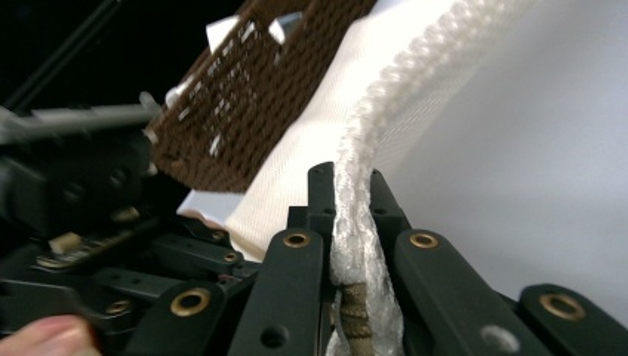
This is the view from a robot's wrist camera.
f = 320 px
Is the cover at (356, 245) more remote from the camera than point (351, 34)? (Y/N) N
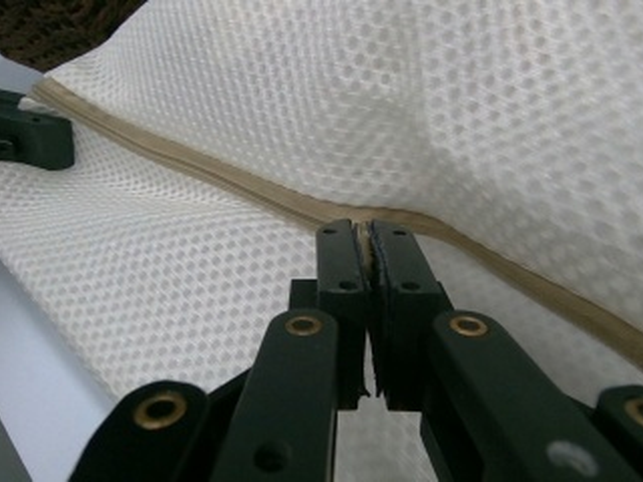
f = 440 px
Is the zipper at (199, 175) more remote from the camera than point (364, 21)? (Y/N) Y
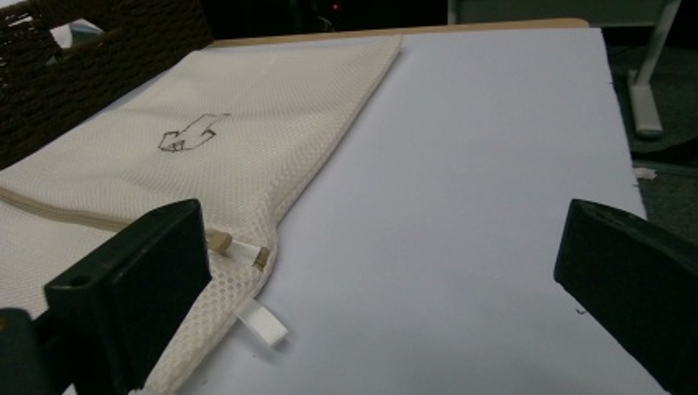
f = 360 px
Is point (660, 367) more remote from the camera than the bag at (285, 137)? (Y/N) N
